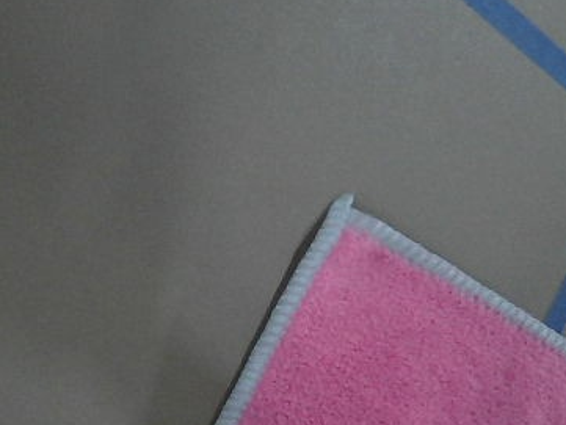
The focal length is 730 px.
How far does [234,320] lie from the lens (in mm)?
219

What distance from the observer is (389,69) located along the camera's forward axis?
23.5 centimetres

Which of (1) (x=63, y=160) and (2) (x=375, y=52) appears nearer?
(1) (x=63, y=160)

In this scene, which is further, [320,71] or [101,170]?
[320,71]

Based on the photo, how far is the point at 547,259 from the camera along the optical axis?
0.860ft

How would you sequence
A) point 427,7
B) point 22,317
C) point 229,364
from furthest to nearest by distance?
point 427,7 → point 229,364 → point 22,317

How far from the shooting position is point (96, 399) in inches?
8.04

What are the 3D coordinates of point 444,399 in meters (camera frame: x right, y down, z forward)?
(0.055, 0.063, 0.243)

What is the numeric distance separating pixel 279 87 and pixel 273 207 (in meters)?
0.036

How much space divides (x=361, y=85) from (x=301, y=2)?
0.031m

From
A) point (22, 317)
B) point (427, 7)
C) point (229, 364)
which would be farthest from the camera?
point (427, 7)

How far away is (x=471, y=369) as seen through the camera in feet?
0.810

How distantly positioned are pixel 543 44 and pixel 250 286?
0.132 m

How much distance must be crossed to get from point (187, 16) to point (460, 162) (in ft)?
0.331

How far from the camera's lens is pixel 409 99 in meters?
0.238

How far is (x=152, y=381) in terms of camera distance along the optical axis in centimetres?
21.0

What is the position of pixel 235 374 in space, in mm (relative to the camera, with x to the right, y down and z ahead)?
(-14, 49, 220)

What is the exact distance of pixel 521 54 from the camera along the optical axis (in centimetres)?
25.4

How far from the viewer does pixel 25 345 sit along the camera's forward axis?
197mm

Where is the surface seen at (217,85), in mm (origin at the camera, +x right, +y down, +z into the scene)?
(-19, -37, 215)

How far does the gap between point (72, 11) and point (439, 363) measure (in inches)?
6.18

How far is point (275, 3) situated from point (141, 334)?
0.105 meters
